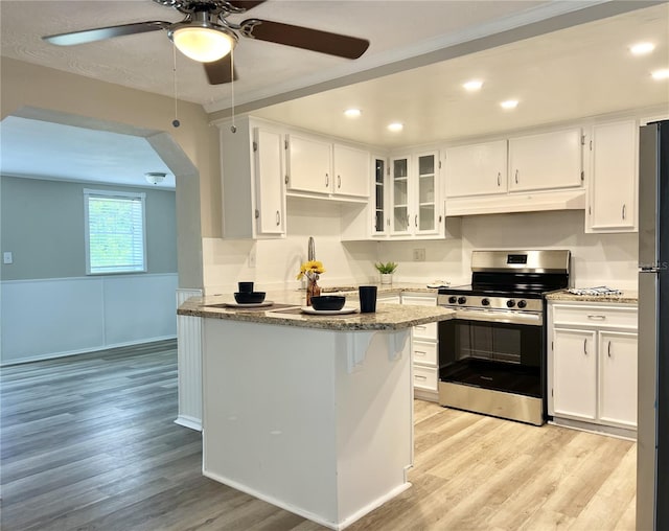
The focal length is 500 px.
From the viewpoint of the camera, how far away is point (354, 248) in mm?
4918

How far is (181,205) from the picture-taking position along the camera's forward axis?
3.73 meters

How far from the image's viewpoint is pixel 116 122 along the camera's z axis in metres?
3.16

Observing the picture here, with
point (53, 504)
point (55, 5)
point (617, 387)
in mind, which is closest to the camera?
point (55, 5)

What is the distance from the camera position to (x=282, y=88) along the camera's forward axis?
318 cm

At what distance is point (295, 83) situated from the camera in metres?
3.10

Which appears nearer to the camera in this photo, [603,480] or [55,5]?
[55,5]

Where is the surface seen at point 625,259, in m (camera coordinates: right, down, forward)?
(2.17, -0.04, 3.73)

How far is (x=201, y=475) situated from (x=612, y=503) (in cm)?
215

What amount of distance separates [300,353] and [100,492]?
1.35m

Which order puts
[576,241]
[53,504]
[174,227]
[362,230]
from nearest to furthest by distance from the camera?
[53,504] < [576,241] < [362,230] < [174,227]

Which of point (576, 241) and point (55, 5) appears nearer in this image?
point (55, 5)

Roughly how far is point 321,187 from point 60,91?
1.93 meters

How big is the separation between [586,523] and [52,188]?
21.6 feet

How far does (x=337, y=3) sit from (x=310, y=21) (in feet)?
0.68

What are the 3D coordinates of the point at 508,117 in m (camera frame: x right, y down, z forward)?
(1.25, -1.06, 3.59)

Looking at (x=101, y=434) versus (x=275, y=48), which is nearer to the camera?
(x=275, y=48)

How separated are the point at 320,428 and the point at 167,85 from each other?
7.52 feet

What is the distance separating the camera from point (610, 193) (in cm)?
354

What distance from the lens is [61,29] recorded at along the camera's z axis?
236 cm

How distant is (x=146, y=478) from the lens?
2.79 m

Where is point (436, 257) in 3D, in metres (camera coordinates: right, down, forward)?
(0.97, -0.07, 4.77)

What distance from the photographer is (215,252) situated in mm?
3668
